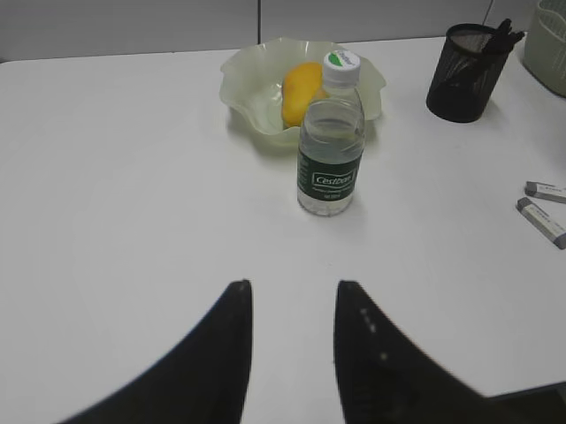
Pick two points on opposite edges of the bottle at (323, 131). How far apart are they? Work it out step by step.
Physical size ≈ 5.9 cm
Edge pixels: (300, 129), (364, 136)
Size in pixels = √((364 − 300)² + (136 − 129)²) = 64 px
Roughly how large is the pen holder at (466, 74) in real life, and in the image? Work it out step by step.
Physical size ≈ 12.7 cm
Edge pixels: (453, 121), (483, 25)
Size in pixels = √((483 − 453)² + (121 − 25)²) = 101 px
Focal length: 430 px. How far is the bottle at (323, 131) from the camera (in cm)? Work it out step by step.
Depth = focal length × physical size ÷ size in pixels = 430 × 5.9 ÷ 64 = 39.6 cm
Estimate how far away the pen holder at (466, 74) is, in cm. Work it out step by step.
Depth = focal length × physical size ÷ size in pixels = 430 × 12.7 ÷ 101 = 54.1 cm
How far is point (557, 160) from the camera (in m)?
0.543
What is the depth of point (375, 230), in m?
0.457
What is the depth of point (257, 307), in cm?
39.0
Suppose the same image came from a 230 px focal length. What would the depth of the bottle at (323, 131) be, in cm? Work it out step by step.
Depth = focal length × physical size ÷ size in pixels = 230 × 5.9 ÷ 64 = 21.2 cm
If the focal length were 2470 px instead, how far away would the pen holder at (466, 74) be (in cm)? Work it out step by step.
Depth = focal length × physical size ÷ size in pixels = 2470 × 12.7 ÷ 101 = 310.6 cm
